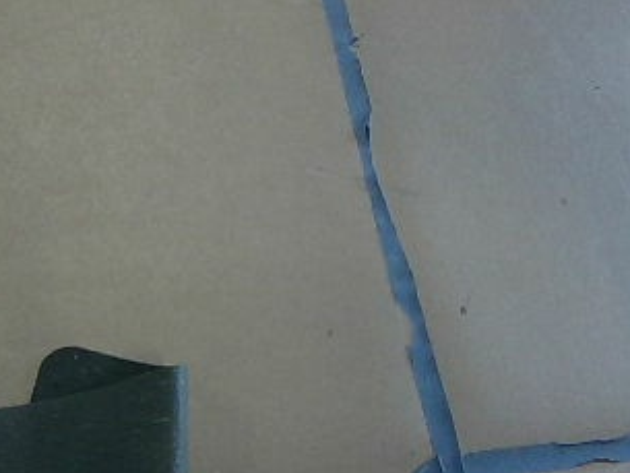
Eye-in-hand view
pixel (467, 9)-pixel (13, 135) closer to camera ... pixel (13, 135)
pixel (525, 360)-pixel (100, 459) closer to camera ... pixel (100, 459)
viewer distance to pixel (424, 5) (centimetres) ... 43
camera range to pixel (577, 306) (centimetres) ... 39
pixel (467, 9) to pixel (100, 459) straight line (centimetres) ... 26
viewer distance to pixel (507, 277) (centimetres) ... 38
line length pixel (424, 5) to pixel (577, 306) (centimetres) ... 15
